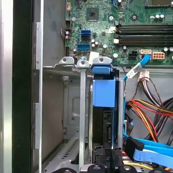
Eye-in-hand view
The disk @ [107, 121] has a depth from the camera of 178 millimetres.
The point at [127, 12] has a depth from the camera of 310 millimetres.
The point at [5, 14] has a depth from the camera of 368 millimetres.
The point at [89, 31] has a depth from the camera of 316 millimetres.
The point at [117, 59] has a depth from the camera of 312 millimetres.
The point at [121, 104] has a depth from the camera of 181 millimetres.
